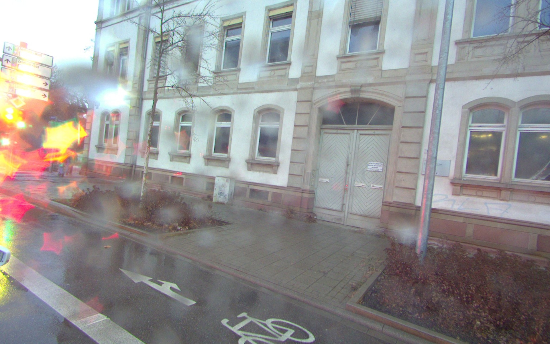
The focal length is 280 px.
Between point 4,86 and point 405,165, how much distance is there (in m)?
17.2

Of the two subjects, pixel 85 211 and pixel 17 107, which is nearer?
pixel 85 211

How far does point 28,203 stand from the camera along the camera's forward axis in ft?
26.2

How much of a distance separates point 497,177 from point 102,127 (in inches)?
756

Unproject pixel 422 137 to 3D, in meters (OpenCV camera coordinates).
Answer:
(4.14, -1.16, 8.01)

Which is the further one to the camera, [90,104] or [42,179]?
[90,104]

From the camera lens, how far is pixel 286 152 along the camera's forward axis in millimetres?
10383

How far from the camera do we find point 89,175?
1727 centimetres

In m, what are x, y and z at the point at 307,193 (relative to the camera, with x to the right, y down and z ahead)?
(1.09, 0.46, 9.87)

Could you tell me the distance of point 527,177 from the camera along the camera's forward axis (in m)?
7.01

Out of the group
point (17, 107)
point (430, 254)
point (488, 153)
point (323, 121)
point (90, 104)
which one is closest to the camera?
point (430, 254)

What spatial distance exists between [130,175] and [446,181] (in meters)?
14.5

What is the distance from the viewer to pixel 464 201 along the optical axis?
7513 millimetres

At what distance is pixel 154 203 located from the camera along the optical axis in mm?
7165

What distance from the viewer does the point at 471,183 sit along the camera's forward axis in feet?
24.0

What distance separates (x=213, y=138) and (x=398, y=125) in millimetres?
7621

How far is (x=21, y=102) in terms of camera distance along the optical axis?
44.1ft

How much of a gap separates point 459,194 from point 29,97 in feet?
59.8

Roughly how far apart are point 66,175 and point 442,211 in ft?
59.3

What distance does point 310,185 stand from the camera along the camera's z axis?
9887mm

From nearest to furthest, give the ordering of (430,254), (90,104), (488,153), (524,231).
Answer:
(430,254), (524,231), (488,153), (90,104)

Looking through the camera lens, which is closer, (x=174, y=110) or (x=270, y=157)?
(x=270, y=157)

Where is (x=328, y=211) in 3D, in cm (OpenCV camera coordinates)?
(185, 108, 994)
